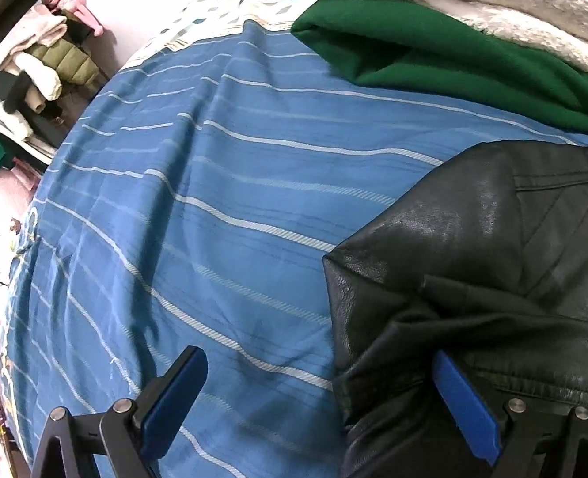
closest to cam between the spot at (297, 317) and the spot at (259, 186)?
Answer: spot at (297, 317)
